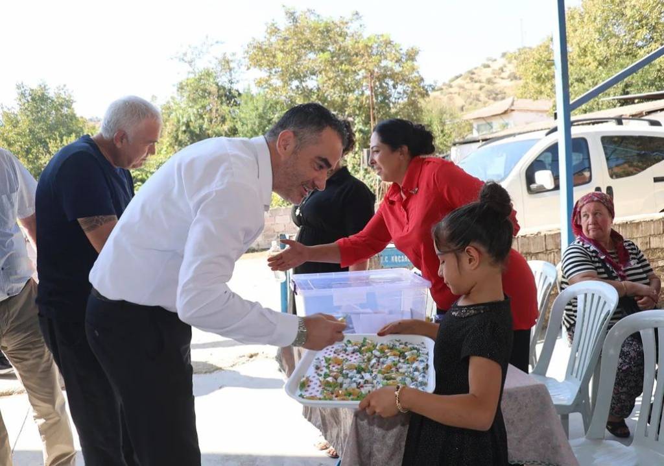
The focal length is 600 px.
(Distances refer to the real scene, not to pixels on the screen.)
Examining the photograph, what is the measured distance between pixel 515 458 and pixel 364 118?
16.8 m

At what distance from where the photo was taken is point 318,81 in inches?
727

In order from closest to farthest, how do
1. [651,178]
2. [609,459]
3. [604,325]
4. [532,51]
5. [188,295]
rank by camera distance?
[188,295], [609,459], [604,325], [651,178], [532,51]

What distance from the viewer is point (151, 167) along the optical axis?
52.5 ft

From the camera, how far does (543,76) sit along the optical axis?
2703 centimetres

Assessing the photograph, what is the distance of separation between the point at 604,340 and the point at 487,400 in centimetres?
128

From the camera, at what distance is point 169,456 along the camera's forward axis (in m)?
1.63

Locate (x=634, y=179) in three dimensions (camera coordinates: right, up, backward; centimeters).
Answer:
(325, 58, -648)

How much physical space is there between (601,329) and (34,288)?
8.17 feet

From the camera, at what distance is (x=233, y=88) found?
19.4 meters

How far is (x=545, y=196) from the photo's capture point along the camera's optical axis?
6234 mm

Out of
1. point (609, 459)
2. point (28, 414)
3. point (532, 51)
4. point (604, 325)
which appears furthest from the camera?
point (532, 51)

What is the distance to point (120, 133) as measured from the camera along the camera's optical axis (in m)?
2.26

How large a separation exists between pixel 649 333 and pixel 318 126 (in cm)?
141

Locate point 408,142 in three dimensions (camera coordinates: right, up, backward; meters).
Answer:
(0.32, 0.38, -2.51)

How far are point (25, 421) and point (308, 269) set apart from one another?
2002mm

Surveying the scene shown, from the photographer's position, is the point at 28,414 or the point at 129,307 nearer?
the point at 129,307

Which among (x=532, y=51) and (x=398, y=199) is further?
(x=532, y=51)

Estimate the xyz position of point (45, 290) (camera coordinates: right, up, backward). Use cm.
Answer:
(-106, -21, -222)

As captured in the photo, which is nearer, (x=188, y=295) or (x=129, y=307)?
(x=188, y=295)

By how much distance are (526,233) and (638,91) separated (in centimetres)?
1555

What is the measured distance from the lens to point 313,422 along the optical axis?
2107mm

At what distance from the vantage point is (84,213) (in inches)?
81.9
